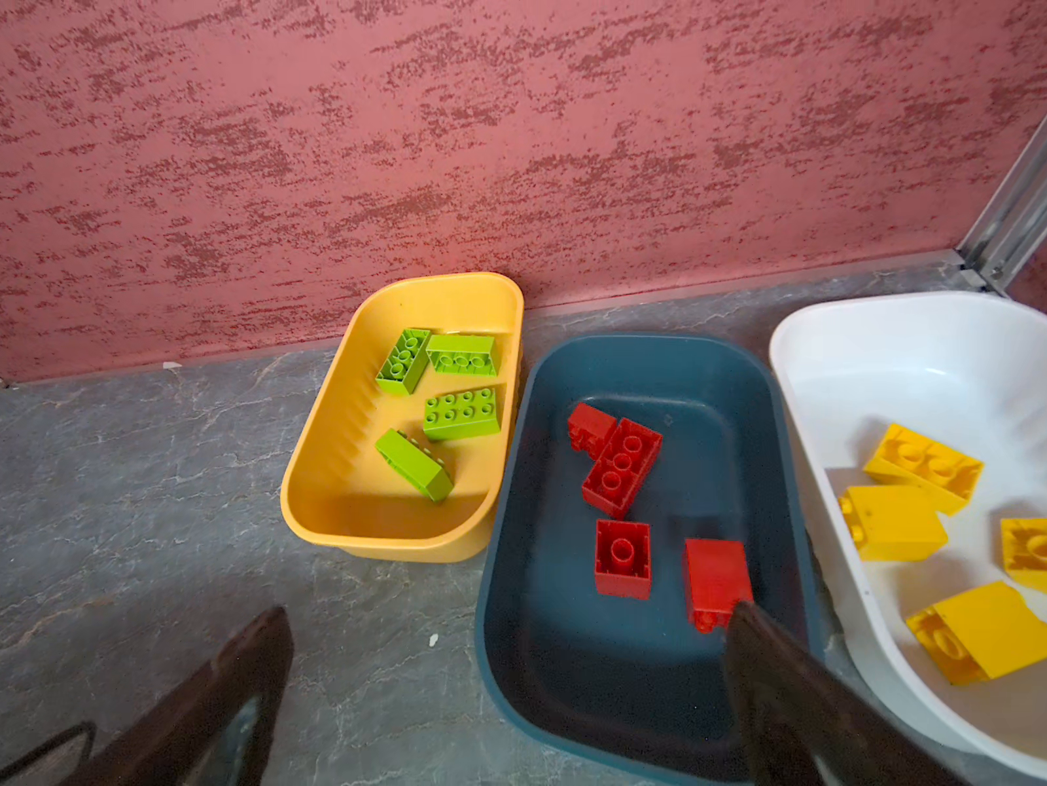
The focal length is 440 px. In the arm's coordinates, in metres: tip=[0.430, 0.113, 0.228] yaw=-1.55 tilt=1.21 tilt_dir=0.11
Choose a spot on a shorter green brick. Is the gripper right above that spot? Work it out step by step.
Shorter green brick: pixel (410, 460)
Going straight down, the gripper lands at: (581, 736)
Offset right in the picture: about -0.108 m
Offset up in the picture: about 0.160 m
Picture right, in the arm's axes = (cos(yaw), sin(yaw)) = (cos(-1.55), sin(-1.55)) = (0.021, -1.000)
Picture up, in the arm's axes = (-sin(yaw), cos(yaw)) = (1.000, 0.021)
Move = offset right * picture right + offset up * picture up = -0.108 * (0.021, -1.000) + 0.160 * (1.000, 0.021) = (0.158, 0.111) m
Target = tip + move = (0.430, 0.113) + (0.158, 0.111) = (0.588, 0.224) m
Distance to move = sqrt(0.158^2 + 0.111^2) = 0.193 m
Lined up (within 0.02 m)? 0.193 >= 0.02, so no
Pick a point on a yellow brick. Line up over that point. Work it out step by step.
Yellow brick: pixel (890, 514)
Going straight down, the gripper lands at: (581, 736)
Offset right in the picture: about 0.191 m
Offset up in the picture: about 0.089 m
Picture right, in the arm's axes = (cos(yaw), sin(yaw)) = (cos(-1.55), sin(-1.55)) = (0.021, -1.000)
Picture up, in the arm's axes = (-sin(yaw), cos(yaw)) = (1.000, 0.021)
Move = offset right * picture right + offset up * picture up = 0.191 * (0.021, -1.000) + 0.089 * (1.000, 0.021) = (0.093, -0.189) m
Target = tip + move = (0.430, 0.113) + (0.093, -0.189) = (0.523, -0.076) m
Distance to move = sqrt(0.093^2 + (-0.189)^2) = 0.211 m
Lined up before the move (within 0.02 m)? 0.211 >= 0.02, so no
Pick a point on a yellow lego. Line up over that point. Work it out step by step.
Yellow lego: pixel (911, 460)
Going straight down, the gripper lands at: (581, 736)
Offset right in the picture: about 0.229 m
Offset up in the picture: about 0.126 m
Picture right, in the arm's axes = (cos(yaw), sin(yaw)) = (cos(-1.55), sin(-1.55)) = (0.021, -1.000)
Picture up, in the arm's axes = (-sin(yaw), cos(yaw)) = (1.000, 0.021)
Move = offset right * picture right + offset up * picture up = 0.229 * (0.021, -1.000) + 0.126 * (1.000, 0.021) = (0.131, -0.226) m
Target = tip + move = (0.430, 0.113) + (0.131, -0.226) = (0.561, -0.113) m
Distance to move = sqrt(0.131^2 + (-0.226)^2) = 0.261 m
Lined up before the move (within 0.02 m)? 0.261 >= 0.02, so no
